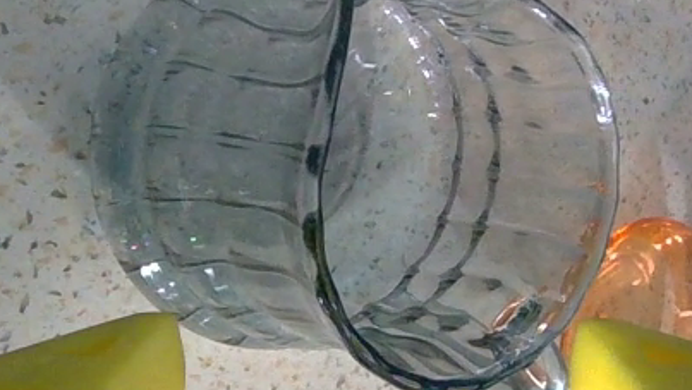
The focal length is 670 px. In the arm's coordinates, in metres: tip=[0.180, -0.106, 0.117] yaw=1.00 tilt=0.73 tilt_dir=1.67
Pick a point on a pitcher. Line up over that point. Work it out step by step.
Pitcher: at (356, 153)
Going straight down, the gripper lands at: (299, 306)
Error right in the image ≈ 0.068 m
Error up in the image ≈ 0.013 m
Image right, in the arm's axes = (cos(yaw), sin(yaw)) = (cos(1.00), sin(1.00)) = (0.540, 0.841)
Image up, in the arm's axes = (-sin(yaw), cos(yaw)) = (-0.841, 0.540)
Move = error right · image right + error up · image up = 0.068 · (0.540, 0.841) + 0.013 · (-0.841, 0.540) = (0.026, 0.064) m
Goal = tip + move = (0.180, -0.106) + (0.026, 0.064) = (0.206, -0.042) m
Distance to move = √(0.026² + 0.064²) = 0.069 m
Lined up to begin with (within 0.02 m)? 0.069 ≥ 0.02, so no
